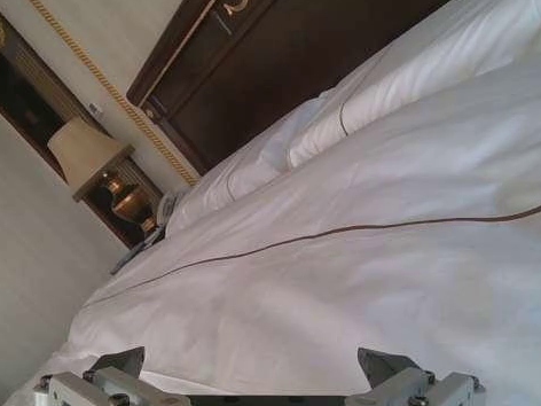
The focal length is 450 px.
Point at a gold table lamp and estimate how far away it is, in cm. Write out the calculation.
Location: (89, 155)
Opposite edges: (48, 142), (147, 197)
Span in the image = sqrt((147 - 48)^2 + (197 - 142)^2) = 113 px
True span ≈ 58.3 cm
Depth = focal length * true span / span in the image = 450 * 58.3 / 113 = 232.2 cm
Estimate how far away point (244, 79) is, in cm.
159.3
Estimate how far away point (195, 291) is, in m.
0.625
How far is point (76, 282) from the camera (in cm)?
351.2
